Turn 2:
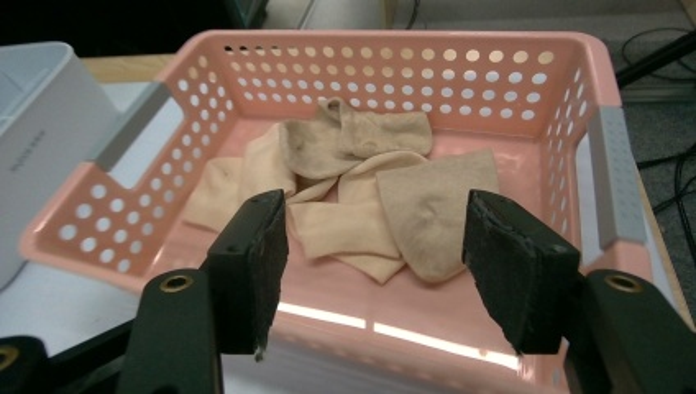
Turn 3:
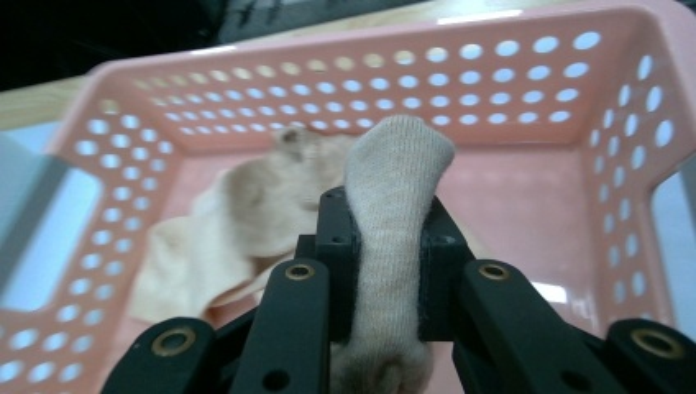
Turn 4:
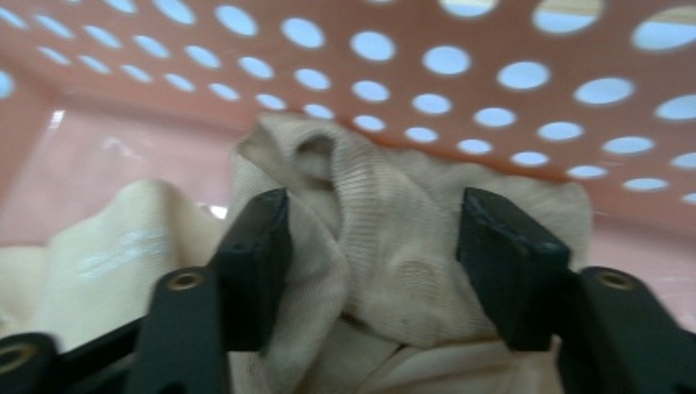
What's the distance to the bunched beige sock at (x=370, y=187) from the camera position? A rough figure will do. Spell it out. Eighty-five millimetres
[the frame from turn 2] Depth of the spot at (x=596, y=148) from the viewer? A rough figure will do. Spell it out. One hundred seventy-four millimetres
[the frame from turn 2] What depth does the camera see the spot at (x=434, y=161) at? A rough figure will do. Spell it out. Two hundred fifty-two millimetres
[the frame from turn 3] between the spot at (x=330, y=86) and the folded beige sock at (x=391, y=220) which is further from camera The spot at (x=330, y=86)
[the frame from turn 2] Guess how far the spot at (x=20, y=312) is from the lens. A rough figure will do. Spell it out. Two hundred sixty-six millimetres
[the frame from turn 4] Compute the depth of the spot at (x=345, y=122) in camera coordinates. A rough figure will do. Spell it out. One hundred two millimetres
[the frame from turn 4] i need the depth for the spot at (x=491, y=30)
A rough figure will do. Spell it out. Sixty-two millimetres
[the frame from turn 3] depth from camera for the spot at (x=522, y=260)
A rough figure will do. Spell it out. One hundred seventy-eight millimetres
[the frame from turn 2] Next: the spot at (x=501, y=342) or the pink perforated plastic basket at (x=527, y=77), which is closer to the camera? The spot at (x=501, y=342)
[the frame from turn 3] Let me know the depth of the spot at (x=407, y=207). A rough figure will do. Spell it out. Eighty-seven millimetres
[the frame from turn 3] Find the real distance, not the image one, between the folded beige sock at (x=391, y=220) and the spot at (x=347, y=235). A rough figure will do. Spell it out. Eleven millimetres
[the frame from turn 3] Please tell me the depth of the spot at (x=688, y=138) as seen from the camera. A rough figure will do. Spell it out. One hundred ten millimetres
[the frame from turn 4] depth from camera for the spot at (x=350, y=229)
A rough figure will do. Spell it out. Eighty-four millimetres
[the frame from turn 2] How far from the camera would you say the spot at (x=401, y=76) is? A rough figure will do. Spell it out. Two hundred sixty-nine millimetres
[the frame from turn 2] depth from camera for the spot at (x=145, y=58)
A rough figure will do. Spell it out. Four hundred ninety-nine millimetres
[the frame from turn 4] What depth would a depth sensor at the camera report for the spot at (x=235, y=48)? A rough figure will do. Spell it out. Eighty-six millimetres
